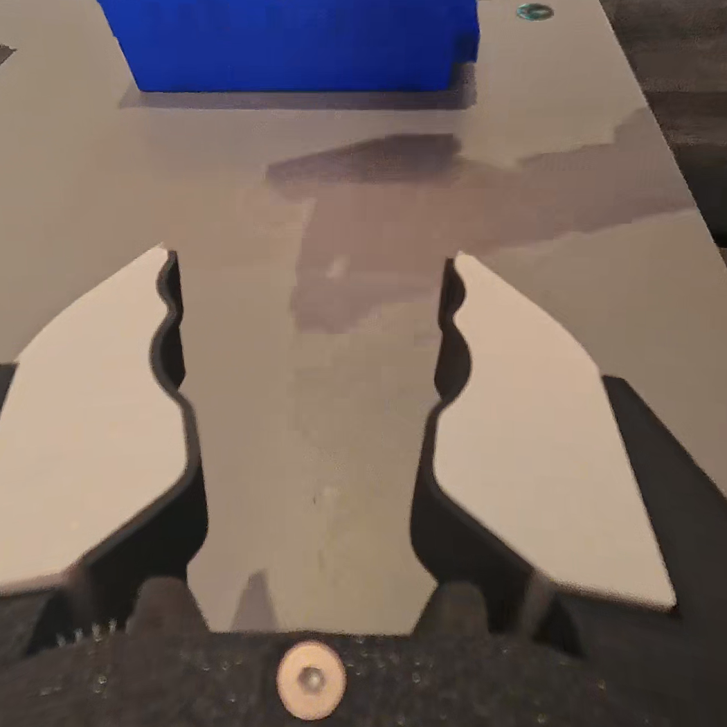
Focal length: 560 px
Operator: From the camera's point of view, is the surface at (286, 563) or the surface at (79, 718) farther away?
Robot: surface at (286, 563)
Operator: Checking: how far is the surface at (696, 105) from my camera right now (m)? Round it. Digits only.
Robot: 1.72
Operator: Determine whether the surface at (47, 525) is positioned at a distance of less than 0.029 m from the camera. (yes/no)
Robot: no
Operator: Find the distance between the surface at (250, 3) and the camera. I need it in m. Round it. Digits only.
Robot: 0.37
Operator: So how far is the surface at (286, 563) from the surface at (642, 426) (m)? Round it. Digits only.
Robot: 0.18
